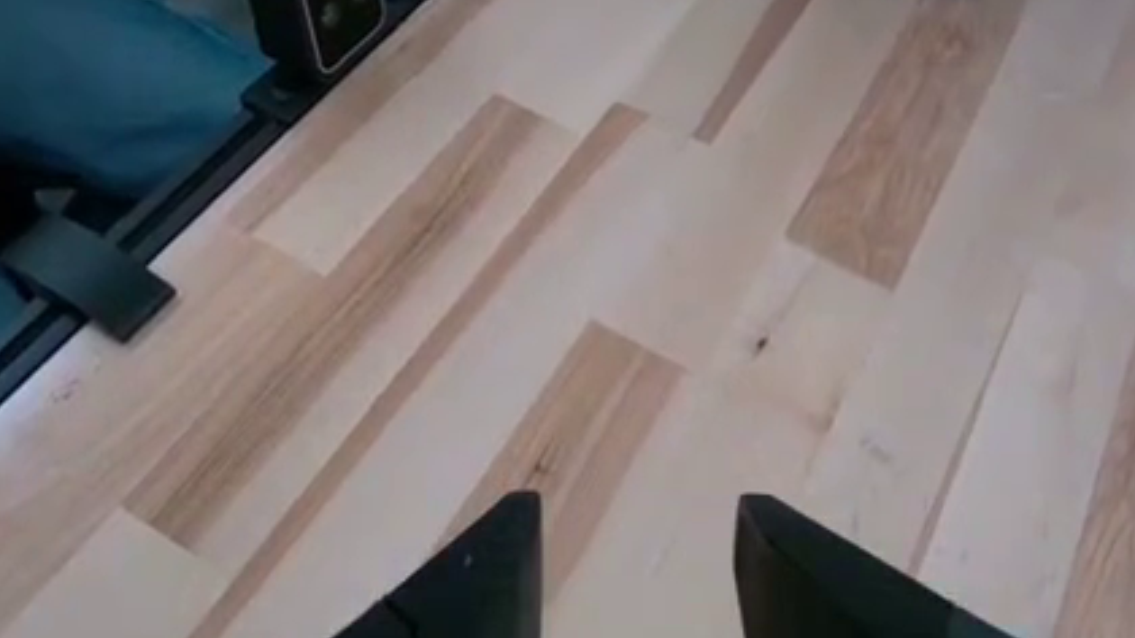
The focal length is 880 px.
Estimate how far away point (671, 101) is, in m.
0.369
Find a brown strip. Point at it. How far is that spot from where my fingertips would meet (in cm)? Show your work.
Where the fingertips would meet: at (641, 530), depth ≈ 10.9 cm
Brown strip: at (860, 223), depth ≈ 34.7 cm
Ahead = object depth - fingertip depth = 34.7 - 10.9 = 23.8 cm
Right of the fingertips ≈ 11.0 cm
Down from the fingertips ≈ -8.1 cm
Distance = sqrt(ahead^2 + right^2 + down^2) = sqrt(23.8^2 + 11.0^2 + (-8.1)^2) = 27.4 cm
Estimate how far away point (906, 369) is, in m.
0.315
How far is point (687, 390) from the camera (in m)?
0.302
